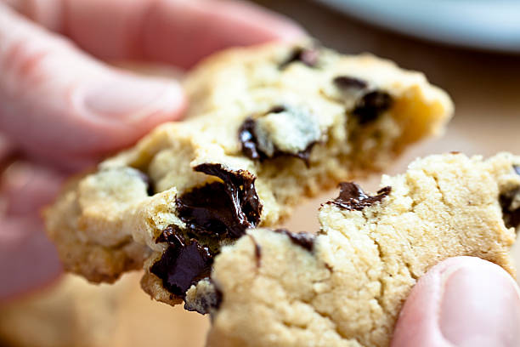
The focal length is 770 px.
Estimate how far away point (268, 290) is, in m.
0.100
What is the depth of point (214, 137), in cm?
12.0
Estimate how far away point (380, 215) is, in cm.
10.9
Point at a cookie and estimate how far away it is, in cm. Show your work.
Position in the image: (239, 158)
Edge pixels: (62, 253), (419, 73)
Size in the image = sqrt((419 - 62)^2 + (253 - 73)^2) = 400 px
Actual size ≈ 6.3 cm
Depth = focal length * actual size / size in the image = 770 * 6.3 / 400 = 12.1 cm
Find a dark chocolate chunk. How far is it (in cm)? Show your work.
Position in the image: (221, 203)
Edge pixels: (178, 213), (257, 195)
Size in the image = sqrt((257 - 178)^2 + (213 - 195)^2) = 81 px
Actual size ≈ 1.1 cm
Depth = focal length * actual size / size in the image = 770 * 1.1 / 81 = 10.5 cm
